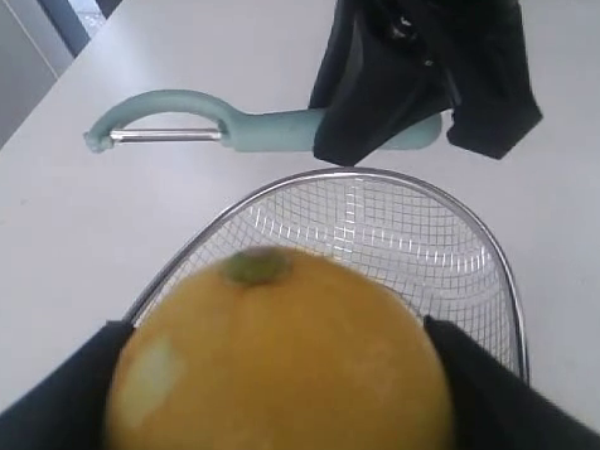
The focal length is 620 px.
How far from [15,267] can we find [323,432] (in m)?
0.47

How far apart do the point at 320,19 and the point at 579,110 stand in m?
0.26

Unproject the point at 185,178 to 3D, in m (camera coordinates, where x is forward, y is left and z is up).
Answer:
(0.498, 0.093, 0.038)

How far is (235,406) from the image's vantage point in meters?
0.08

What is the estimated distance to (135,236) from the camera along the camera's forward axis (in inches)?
18.59

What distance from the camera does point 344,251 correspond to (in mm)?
382

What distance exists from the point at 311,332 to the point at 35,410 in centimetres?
3.9

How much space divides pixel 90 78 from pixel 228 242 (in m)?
0.36

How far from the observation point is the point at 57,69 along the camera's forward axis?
106.7 cm

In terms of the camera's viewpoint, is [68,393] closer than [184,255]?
Yes

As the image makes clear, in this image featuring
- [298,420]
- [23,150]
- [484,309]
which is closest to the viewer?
[298,420]

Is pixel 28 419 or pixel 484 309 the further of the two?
pixel 484 309

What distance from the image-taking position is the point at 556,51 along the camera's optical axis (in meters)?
0.48

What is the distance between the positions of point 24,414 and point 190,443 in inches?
0.93

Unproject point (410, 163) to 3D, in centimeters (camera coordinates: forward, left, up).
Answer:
(45.3, -8.0, 4.5)

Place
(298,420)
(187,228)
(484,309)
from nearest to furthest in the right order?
(298,420), (484,309), (187,228)

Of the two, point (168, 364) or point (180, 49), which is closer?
point (168, 364)

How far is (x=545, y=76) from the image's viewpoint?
1.546ft

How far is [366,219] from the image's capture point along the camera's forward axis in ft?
1.25

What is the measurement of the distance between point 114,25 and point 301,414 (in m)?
0.71

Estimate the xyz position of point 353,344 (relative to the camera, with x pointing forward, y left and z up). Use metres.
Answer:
(0.086, -0.007, -0.016)

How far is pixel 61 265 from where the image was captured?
473 mm

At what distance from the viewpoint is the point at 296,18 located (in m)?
0.61
